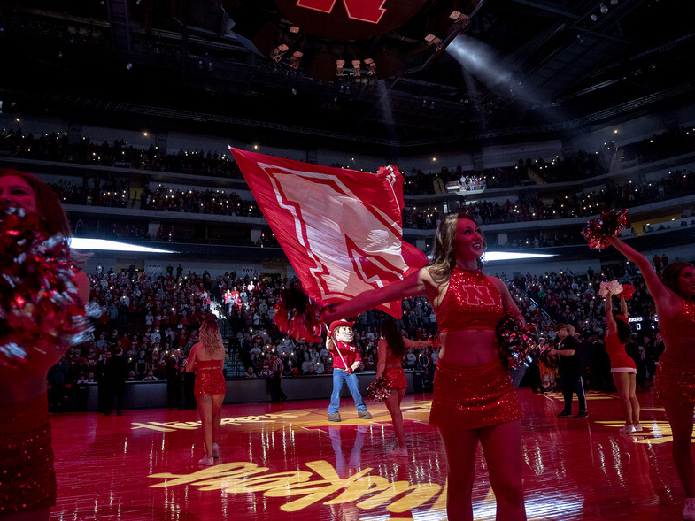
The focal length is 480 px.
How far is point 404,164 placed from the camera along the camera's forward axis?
107 feet

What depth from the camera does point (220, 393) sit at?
6311 mm

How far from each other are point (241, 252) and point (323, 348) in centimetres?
1050

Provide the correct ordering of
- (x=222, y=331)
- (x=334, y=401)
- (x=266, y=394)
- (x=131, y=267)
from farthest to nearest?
1. (x=131, y=267)
2. (x=222, y=331)
3. (x=266, y=394)
4. (x=334, y=401)

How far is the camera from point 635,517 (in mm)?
3624

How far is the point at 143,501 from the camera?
4.52 m

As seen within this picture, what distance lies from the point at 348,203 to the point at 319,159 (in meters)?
25.0

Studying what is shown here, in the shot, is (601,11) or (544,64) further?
(544,64)

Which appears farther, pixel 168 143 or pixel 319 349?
pixel 168 143

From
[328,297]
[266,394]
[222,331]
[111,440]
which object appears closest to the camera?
[328,297]

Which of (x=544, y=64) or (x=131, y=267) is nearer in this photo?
(x=544, y=64)

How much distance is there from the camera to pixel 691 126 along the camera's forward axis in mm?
27265

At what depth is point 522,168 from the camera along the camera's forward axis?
1198 inches

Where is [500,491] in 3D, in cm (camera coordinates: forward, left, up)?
(237, -75, -113)

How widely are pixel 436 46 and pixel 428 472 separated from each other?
11.1 metres

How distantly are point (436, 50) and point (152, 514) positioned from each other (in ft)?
45.2

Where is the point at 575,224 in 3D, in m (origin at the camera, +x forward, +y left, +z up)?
(28.65, -13.57, 2.18)

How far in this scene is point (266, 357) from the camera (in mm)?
16688

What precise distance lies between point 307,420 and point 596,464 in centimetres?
627

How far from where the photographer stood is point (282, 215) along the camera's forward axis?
18.1ft

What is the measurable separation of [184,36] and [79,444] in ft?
49.8

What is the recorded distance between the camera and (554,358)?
1399 cm

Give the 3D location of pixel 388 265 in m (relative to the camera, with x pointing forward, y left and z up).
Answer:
(5.73, -0.49, -0.06)
